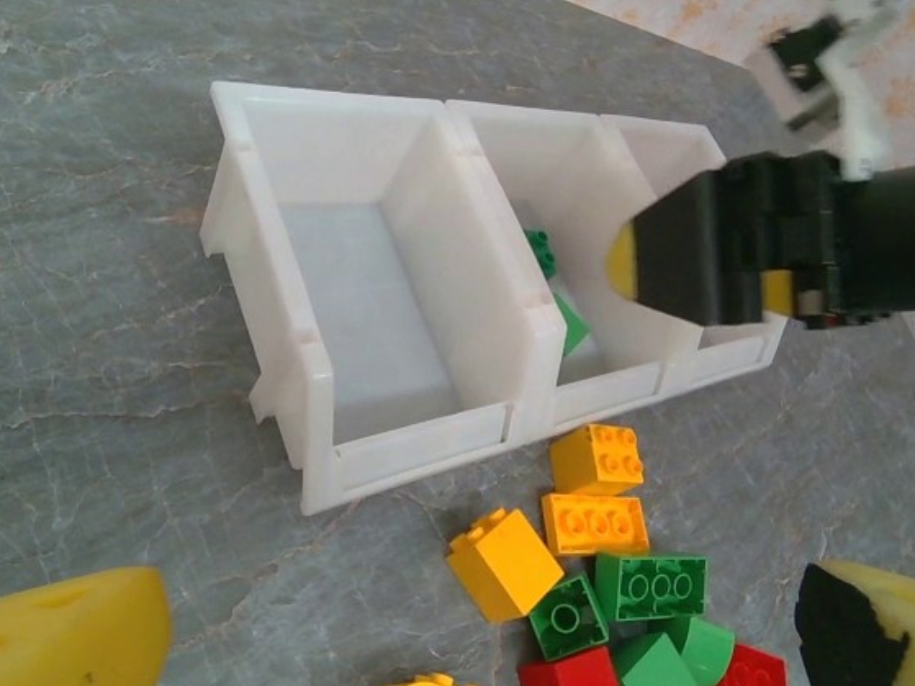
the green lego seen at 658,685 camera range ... 30 cm.
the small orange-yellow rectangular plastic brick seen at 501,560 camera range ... 29 cm.
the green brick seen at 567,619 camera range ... 31 cm.
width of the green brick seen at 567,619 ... 3 cm.
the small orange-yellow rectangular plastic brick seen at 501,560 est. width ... 4 cm.
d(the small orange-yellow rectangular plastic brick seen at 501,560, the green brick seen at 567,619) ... 5 cm.
